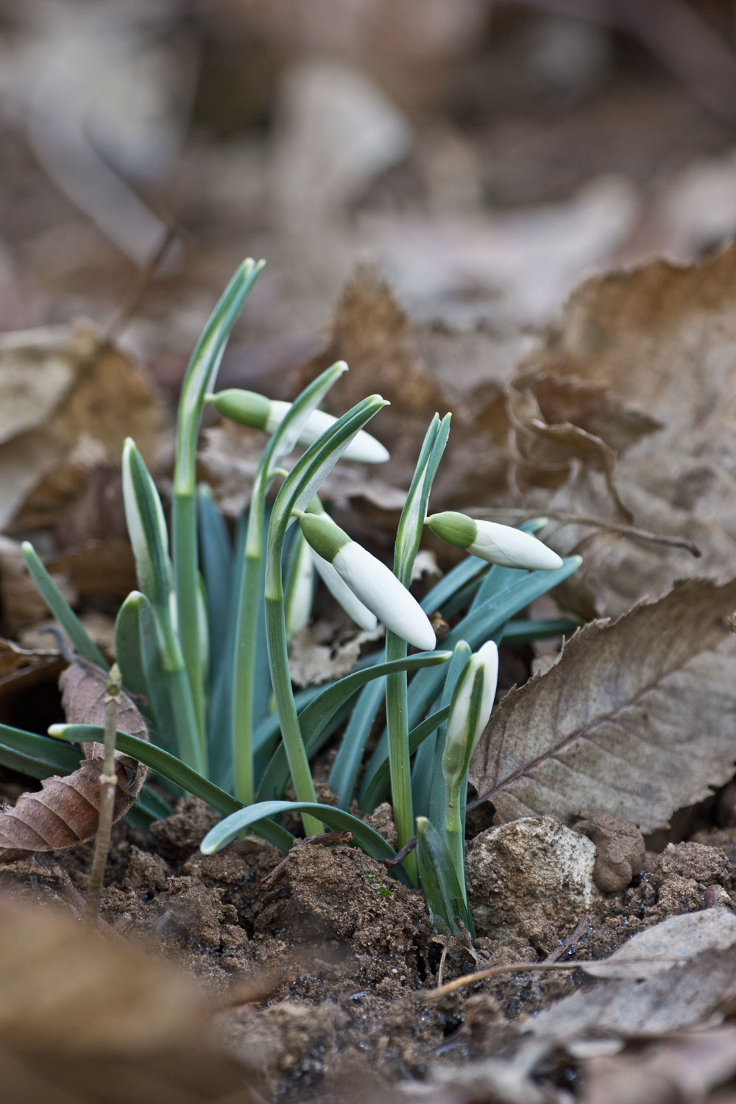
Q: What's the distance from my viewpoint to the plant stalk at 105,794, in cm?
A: 20.8 centimeters
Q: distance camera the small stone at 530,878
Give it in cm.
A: 23.7 centimeters
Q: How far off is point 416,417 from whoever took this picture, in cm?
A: 33.4 centimeters
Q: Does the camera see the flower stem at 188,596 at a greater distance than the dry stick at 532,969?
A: Yep
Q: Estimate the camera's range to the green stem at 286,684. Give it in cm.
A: 22.7 centimeters
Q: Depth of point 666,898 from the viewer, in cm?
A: 23.4 centimeters
